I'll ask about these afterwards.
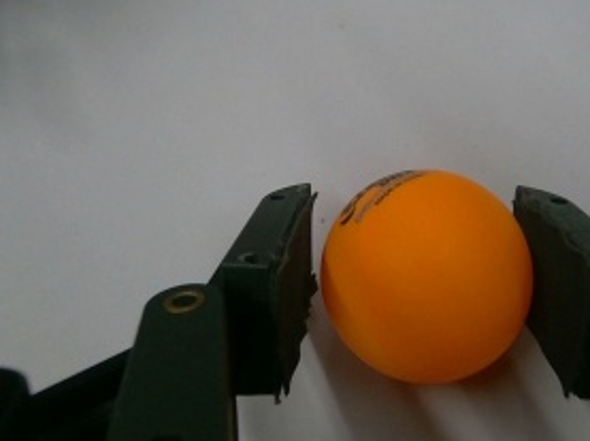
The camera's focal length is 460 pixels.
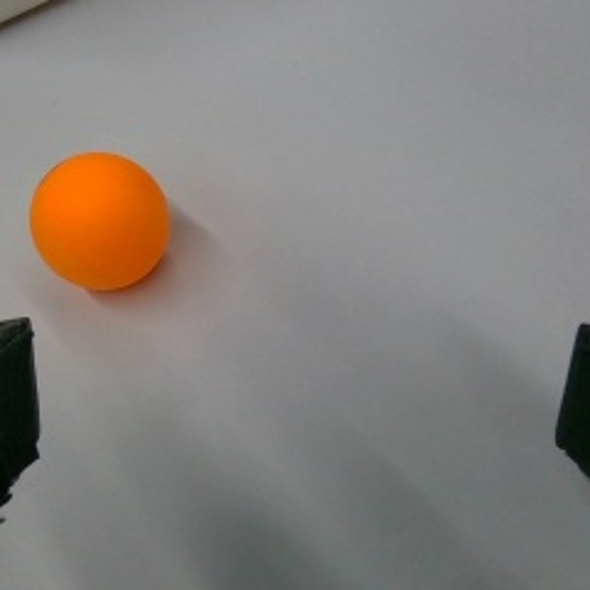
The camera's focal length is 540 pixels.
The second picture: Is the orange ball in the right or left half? left
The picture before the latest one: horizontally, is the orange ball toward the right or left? right
